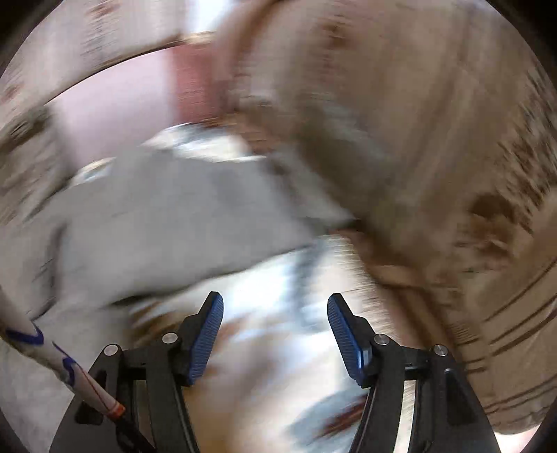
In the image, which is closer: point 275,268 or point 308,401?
point 308,401

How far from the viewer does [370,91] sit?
0.595ft

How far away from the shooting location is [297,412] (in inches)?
5.23

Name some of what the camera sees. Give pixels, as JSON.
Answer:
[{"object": "striped armrest", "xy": [452, 139]}, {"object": "jacket", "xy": [156, 216]}]

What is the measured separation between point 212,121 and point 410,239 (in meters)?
0.446

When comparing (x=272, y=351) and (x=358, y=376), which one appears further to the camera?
(x=272, y=351)

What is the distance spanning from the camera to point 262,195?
0.779 ft

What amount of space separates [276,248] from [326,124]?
189 millimetres

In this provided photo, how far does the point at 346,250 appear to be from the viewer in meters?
0.236

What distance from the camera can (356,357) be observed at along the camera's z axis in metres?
0.066

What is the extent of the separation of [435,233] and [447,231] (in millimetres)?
14

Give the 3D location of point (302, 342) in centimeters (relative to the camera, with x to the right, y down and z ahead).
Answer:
(2.4, 9.1, 17.4)

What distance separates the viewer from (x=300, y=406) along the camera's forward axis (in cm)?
13.6

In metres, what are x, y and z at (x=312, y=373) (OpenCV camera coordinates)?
(0.032, 0.114, 0.156)

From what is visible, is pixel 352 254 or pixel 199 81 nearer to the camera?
pixel 352 254

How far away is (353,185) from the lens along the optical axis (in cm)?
25.5

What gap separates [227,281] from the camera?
20.6 cm

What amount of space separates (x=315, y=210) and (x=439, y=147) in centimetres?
14.8
